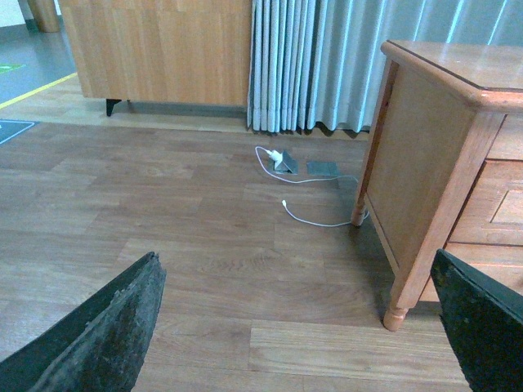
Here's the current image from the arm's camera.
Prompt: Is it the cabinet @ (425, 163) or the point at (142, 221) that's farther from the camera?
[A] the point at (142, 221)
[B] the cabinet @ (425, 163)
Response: A

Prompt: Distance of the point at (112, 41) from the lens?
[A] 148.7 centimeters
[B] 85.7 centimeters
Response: A

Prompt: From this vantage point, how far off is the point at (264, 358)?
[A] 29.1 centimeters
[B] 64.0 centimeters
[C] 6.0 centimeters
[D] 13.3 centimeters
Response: B

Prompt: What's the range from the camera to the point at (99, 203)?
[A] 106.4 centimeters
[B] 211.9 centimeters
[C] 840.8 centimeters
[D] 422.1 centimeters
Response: A

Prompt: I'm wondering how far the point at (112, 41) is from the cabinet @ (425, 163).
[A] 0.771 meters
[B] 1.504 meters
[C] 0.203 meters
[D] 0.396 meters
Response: B

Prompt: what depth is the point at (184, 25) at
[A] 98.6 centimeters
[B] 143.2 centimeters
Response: B

